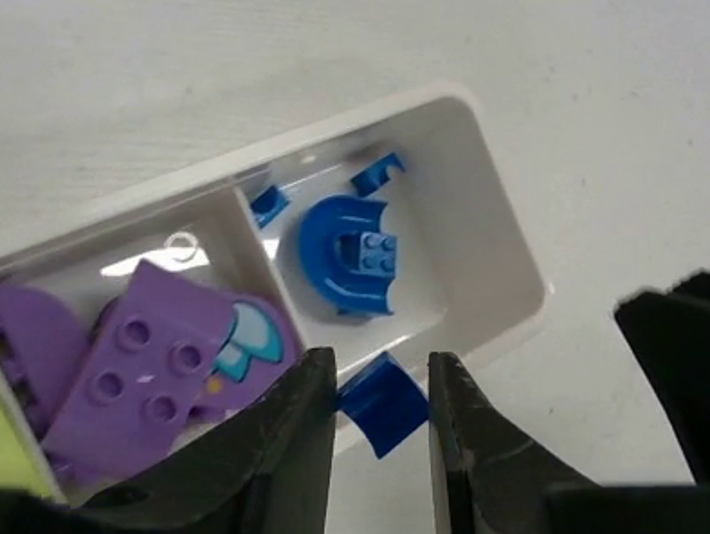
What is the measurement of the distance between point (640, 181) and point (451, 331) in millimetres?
152

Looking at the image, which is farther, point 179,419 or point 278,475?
point 179,419

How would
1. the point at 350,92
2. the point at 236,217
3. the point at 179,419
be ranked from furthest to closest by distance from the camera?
the point at 350,92 → the point at 236,217 → the point at 179,419

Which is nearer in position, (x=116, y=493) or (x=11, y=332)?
(x=116, y=493)

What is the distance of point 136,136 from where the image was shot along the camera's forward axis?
270 millimetres

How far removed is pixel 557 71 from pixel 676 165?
92 millimetres

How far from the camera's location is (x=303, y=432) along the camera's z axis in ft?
0.34

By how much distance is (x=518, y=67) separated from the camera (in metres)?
0.34

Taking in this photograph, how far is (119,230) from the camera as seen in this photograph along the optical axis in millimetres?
225

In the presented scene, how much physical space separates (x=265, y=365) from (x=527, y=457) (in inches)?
6.36

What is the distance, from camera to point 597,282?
1.145 ft

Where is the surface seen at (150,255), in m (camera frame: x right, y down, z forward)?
(-0.073, -0.004, 0.260)

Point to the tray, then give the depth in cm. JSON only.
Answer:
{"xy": [507, 280], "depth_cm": 27.2}

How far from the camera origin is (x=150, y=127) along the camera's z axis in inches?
10.72

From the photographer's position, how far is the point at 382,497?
29.0 centimetres

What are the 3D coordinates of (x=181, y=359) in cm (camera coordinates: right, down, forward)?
(-5.0, 2.7, 21.0)

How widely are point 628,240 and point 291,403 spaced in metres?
0.29

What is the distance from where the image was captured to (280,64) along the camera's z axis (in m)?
0.30
